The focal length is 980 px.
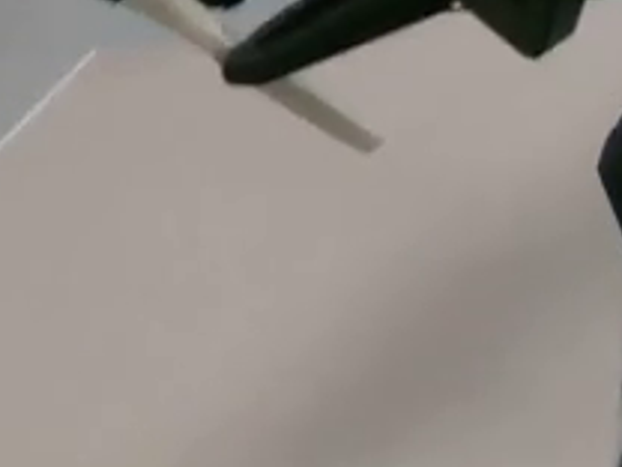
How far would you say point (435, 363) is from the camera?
0.589 meters

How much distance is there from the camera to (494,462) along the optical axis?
512 mm

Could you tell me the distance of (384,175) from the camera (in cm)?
79.7

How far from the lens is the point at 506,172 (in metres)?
0.764

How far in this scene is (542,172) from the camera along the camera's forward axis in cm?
75.5

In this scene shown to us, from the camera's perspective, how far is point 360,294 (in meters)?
0.666

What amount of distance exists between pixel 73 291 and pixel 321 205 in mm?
208

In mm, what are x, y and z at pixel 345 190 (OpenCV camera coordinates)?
(26, -35, 794)

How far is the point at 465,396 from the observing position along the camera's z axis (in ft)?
1.832

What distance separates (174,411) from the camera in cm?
59.9

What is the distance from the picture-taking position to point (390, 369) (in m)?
0.592

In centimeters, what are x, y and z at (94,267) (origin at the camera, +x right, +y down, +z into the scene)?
(-17.4, 2.8, 76.6)

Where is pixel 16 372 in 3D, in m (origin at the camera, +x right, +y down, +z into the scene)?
(-0.209, 0.099, 0.672)
